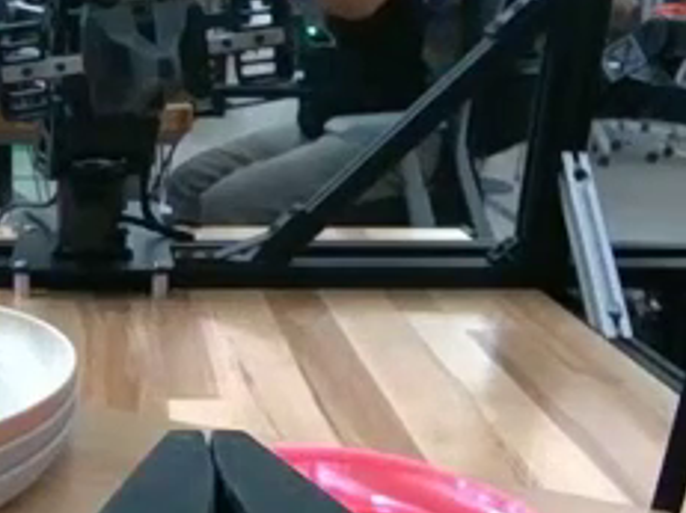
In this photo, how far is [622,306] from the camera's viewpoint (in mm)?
778

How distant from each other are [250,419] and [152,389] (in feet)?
0.23

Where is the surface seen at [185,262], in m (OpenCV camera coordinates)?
(-0.130, 0.005, 0.783)

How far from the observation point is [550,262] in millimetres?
850

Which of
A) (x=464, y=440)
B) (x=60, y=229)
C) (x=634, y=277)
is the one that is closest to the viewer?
(x=464, y=440)

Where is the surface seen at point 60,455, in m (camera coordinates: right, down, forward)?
(-0.122, 0.087, 0.401)

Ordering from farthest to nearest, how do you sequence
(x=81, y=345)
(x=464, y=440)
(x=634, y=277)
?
(x=634, y=277), (x=81, y=345), (x=464, y=440)

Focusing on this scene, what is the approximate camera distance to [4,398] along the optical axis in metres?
0.40

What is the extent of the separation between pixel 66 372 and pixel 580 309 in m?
0.54

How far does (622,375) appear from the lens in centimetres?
68.6

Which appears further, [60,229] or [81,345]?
[60,229]

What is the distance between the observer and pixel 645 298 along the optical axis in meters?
0.90

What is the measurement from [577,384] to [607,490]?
14.0cm

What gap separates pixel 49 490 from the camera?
37.3 centimetres

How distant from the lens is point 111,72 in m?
0.57

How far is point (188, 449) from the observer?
3.79 inches

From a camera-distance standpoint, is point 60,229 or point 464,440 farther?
point 60,229

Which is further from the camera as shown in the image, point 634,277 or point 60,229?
point 634,277

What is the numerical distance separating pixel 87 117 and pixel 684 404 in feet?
1.52

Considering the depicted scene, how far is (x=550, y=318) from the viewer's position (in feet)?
2.57

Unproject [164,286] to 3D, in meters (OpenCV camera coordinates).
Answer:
(-0.144, 0.024, 0.764)

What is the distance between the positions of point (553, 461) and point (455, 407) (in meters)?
0.07

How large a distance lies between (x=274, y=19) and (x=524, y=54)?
275 mm
